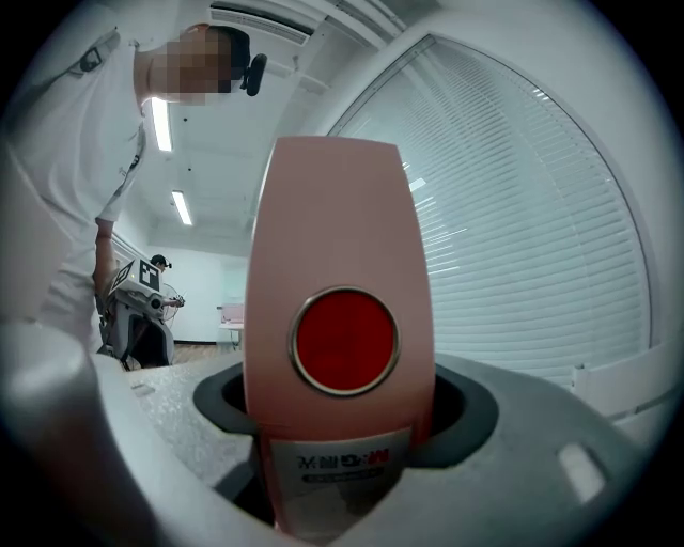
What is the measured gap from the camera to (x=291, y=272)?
0.224 feet

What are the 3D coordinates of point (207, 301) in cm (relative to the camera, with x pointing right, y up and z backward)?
(-298.6, -70.6, -299.6)

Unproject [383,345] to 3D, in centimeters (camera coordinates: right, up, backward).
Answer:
(1.8, -3.1, -6.3)

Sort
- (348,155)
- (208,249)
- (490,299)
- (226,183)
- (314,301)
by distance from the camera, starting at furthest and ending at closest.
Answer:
1. (208,249)
2. (226,183)
3. (490,299)
4. (348,155)
5. (314,301)

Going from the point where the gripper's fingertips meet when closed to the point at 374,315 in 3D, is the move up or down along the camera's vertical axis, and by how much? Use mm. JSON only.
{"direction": "up", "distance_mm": 34}

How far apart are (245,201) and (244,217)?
1.831 ft

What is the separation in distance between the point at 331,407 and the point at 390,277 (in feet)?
0.204

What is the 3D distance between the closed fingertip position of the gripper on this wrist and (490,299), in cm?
39.9

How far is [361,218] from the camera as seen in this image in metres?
0.079

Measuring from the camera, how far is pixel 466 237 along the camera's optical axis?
1.157 feet

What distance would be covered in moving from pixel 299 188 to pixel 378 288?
0.216ft

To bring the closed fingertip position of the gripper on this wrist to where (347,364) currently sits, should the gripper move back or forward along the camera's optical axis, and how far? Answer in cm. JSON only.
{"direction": "back", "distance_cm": 4.7}

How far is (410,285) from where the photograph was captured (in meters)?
0.073

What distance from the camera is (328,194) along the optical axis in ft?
0.264

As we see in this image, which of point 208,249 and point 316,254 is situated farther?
point 208,249

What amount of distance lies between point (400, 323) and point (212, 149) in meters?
2.588

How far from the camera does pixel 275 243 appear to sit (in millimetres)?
71

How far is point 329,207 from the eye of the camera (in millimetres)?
78

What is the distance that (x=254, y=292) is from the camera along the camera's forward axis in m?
0.065

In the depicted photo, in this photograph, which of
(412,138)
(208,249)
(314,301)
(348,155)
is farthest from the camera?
(208,249)

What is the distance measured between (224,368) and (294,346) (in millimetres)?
42

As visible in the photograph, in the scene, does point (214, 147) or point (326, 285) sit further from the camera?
point (214, 147)

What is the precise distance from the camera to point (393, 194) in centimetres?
8.6

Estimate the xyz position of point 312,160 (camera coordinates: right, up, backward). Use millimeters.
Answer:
(-17, 67, -87)

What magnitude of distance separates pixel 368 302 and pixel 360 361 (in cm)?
2.4

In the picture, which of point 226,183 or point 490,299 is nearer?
point 490,299

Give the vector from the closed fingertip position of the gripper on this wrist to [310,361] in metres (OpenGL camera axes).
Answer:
(-0.005, 0.017, 0.048)
